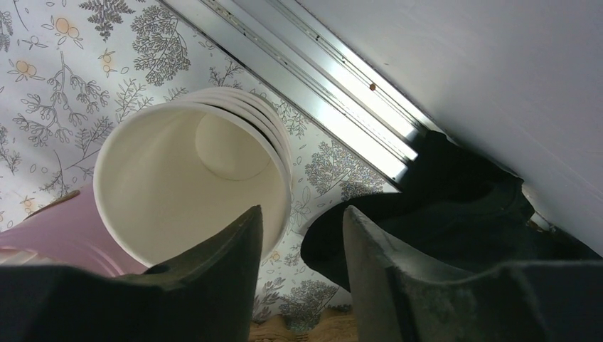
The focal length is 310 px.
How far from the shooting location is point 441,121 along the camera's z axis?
31.1 centimetres

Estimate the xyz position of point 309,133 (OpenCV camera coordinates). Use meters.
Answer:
(0.005, -0.042, 0.314)

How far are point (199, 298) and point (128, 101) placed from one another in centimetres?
29.7

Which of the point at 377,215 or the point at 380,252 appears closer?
the point at 380,252

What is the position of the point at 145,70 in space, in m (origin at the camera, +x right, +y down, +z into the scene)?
(-0.151, -0.098, 0.290)

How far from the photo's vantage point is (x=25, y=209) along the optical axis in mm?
335

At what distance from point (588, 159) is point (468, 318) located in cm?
19.0

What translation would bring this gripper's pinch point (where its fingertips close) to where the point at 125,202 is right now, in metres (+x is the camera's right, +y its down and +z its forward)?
(-0.089, -0.004, 0.004)

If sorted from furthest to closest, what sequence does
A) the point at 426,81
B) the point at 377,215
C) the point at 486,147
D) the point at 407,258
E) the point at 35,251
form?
1. the point at 377,215
2. the point at 486,147
3. the point at 426,81
4. the point at 35,251
5. the point at 407,258

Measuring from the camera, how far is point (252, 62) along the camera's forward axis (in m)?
0.294

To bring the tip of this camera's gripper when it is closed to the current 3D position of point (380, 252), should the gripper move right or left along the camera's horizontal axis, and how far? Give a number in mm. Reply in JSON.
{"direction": "right", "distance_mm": 23}

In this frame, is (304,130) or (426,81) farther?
(304,130)

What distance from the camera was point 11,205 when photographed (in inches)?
13.09

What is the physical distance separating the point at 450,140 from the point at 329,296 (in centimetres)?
23.6

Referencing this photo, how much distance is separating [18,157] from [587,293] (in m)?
0.432

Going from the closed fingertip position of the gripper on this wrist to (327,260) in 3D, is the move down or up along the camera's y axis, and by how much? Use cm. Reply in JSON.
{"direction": "down", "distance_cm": 6.3}

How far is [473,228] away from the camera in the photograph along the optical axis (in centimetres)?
29.4

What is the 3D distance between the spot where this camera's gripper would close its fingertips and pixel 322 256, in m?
0.161

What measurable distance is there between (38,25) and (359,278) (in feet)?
1.155

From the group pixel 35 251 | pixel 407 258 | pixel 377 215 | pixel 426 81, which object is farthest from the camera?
pixel 377 215

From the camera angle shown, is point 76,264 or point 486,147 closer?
point 76,264

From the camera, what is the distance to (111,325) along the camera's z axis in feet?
0.132

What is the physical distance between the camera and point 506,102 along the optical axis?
0.175 m

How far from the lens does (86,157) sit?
0.317m

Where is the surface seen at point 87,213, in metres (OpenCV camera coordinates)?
(-0.153, 0.027, 0.216)

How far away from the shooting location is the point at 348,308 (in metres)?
0.391

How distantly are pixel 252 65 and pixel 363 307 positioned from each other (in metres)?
0.254
